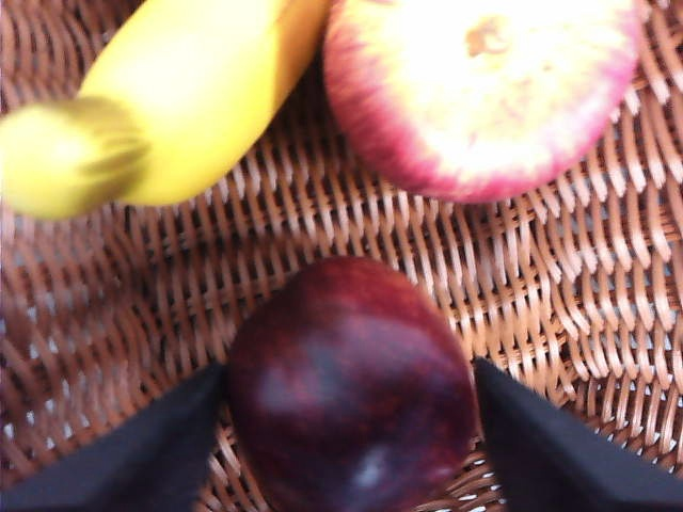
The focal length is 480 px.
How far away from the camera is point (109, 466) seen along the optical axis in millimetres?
77

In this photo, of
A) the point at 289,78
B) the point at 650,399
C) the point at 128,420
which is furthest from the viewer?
the point at 650,399

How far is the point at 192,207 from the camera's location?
153 mm

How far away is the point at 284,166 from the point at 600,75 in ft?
0.305

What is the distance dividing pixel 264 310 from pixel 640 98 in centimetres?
11.2

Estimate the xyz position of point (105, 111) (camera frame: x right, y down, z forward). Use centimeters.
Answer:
(-3.7, -2.2, 7.3)

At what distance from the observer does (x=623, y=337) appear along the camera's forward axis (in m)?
0.150

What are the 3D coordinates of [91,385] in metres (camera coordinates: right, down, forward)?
(-0.067, 0.034, 0.127)

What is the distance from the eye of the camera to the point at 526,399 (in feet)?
0.318

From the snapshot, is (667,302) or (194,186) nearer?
(194,186)

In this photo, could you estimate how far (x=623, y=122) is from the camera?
0.133m

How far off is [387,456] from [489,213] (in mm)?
97

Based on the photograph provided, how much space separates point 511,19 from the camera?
0.313 ft

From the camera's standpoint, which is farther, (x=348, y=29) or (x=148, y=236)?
(x=148, y=236)

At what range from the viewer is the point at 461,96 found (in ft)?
0.321

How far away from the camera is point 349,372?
0.314 ft

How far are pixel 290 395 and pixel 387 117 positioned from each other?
0.196ft

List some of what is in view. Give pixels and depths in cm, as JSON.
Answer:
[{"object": "glossy dark purple-maroon plum", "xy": [352, 389], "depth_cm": 9.5}, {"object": "yellow banana", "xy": [170, 106], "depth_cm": 9.0}]
